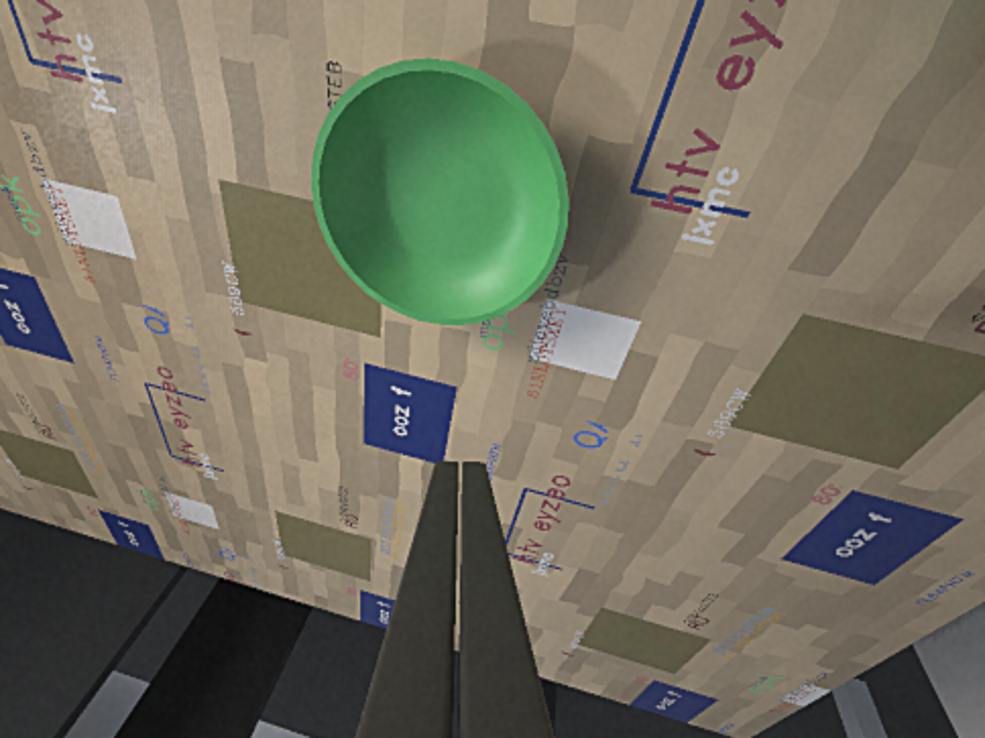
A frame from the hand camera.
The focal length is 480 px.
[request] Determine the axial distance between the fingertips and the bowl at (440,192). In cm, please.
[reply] about 7.5 centimeters
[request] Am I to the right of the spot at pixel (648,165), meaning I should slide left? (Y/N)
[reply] N
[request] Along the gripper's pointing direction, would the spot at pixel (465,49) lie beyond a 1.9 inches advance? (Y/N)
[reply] Y
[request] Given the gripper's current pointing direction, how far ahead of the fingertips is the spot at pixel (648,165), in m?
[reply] about 0.060 meters
